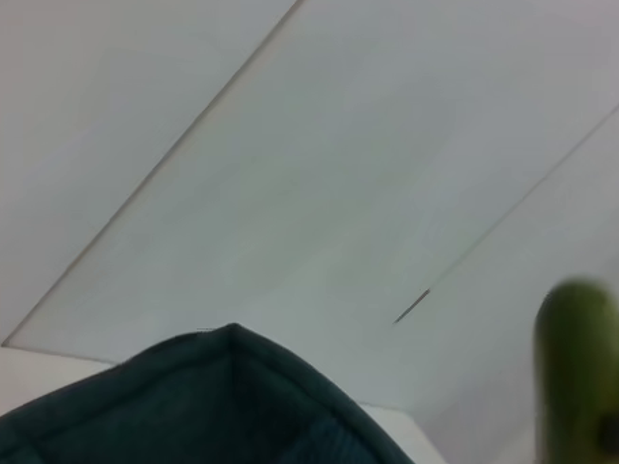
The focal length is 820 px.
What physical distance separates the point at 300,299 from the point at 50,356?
0.19m

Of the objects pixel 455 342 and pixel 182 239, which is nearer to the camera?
pixel 182 239

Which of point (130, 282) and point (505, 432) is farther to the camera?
point (505, 432)

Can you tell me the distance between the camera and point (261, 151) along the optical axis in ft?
1.55

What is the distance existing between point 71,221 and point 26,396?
0.11 metres

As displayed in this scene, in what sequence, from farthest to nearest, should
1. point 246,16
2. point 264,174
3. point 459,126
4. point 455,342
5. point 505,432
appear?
point 505,432
point 455,342
point 459,126
point 264,174
point 246,16

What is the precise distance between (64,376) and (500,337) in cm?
54.0

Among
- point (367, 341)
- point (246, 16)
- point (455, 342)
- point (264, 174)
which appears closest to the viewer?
point (246, 16)

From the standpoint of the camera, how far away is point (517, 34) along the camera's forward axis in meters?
0.53

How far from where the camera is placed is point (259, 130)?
459 mm

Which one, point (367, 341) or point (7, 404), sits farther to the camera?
point (367, 341)

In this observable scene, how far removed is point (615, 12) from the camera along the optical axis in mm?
576

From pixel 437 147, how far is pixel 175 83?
22.5 centimetres

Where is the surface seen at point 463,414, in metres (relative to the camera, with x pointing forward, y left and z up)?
(1.038, -0.192, -0.229)

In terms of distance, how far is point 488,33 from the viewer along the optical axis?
512mm

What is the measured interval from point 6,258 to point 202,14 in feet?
0.53

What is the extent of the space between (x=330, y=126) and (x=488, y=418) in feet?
2.38

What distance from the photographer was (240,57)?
0.41m

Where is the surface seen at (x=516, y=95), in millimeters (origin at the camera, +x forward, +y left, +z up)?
(579, -141, 93)

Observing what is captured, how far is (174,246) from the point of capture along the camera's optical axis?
49.0cm

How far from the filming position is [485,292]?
0.80 meters

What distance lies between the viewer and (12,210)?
1.326 feet

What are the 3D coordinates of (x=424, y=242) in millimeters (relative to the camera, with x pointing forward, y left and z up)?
(657, -90, -8)
